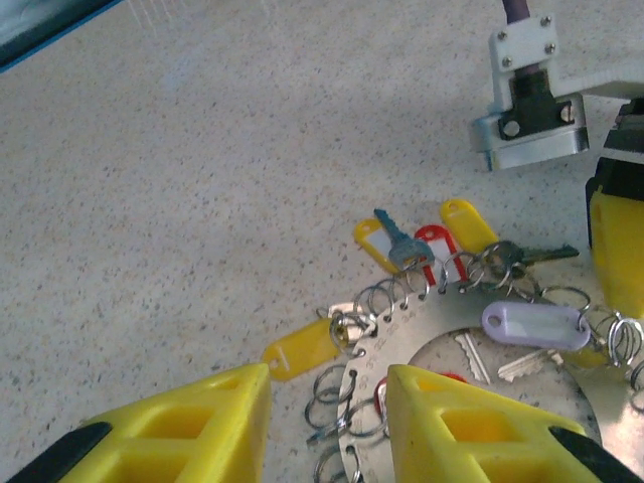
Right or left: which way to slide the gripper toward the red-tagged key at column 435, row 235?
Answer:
In this image, the red-tagged key at column 435, row 235 sits on the gripper's right.
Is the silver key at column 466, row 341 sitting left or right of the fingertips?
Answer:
To center on the silver key at column 466, row 341, the arm must translate right.
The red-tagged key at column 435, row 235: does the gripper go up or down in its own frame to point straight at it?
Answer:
In the end effector's frame, pointing straight at the red-tagged key at column 435, row 235 requires the gripper to move down.
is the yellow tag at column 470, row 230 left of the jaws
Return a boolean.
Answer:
False
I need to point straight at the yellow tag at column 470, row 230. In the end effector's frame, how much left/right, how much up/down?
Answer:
Aligning the claw with the yellow tag at column 470, row 230 in the gripper's frame takes 3.4 inches to the right and 1.2 inches down.
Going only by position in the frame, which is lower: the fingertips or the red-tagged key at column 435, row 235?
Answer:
The fingertips are lower in the frame.
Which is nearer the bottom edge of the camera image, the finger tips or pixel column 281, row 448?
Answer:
Pixel column 281, row 448 is nearer the bottom of the camera image than the finger tips.
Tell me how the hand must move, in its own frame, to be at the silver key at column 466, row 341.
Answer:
Measured from the fingertips in the tool frame, the silver key at column 466, row 341 lies 2.8 inches to the right, 2.6 inches down and 3.6 inches forward.
